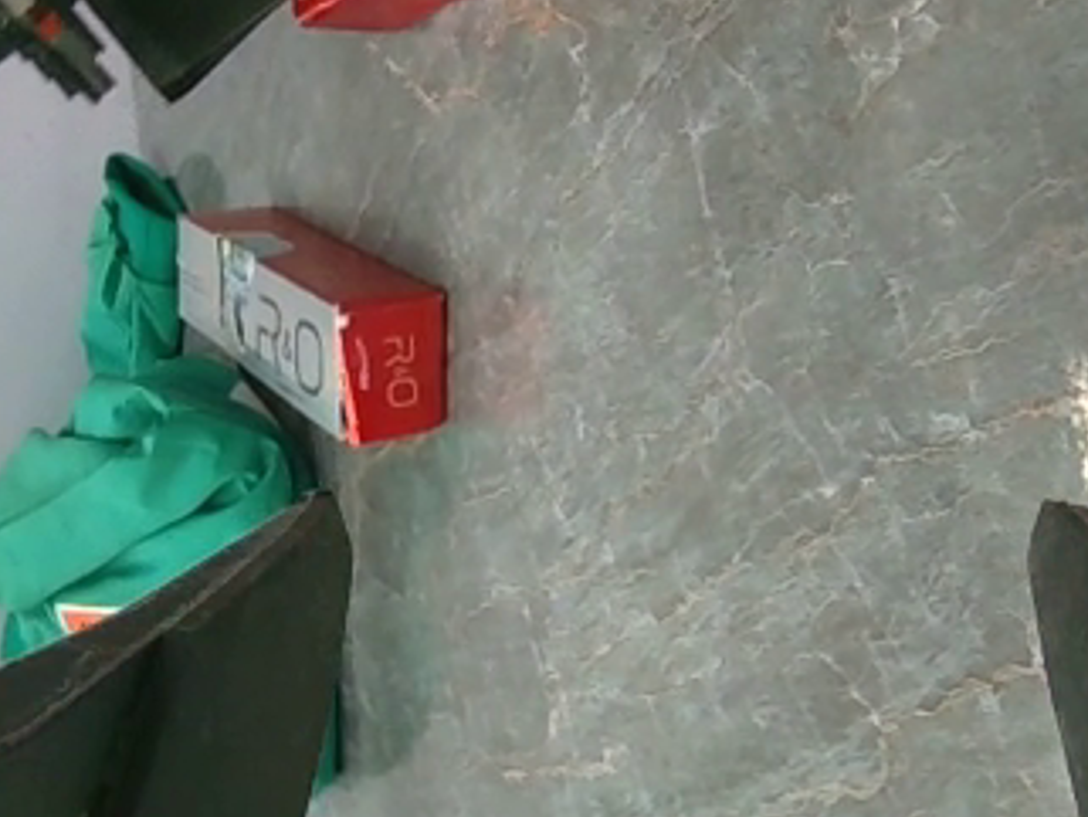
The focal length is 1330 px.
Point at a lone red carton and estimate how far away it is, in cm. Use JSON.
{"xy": [323, 330], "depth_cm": 44.4}
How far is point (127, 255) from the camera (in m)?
0.714
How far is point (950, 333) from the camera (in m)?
0.271
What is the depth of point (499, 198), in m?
0.421
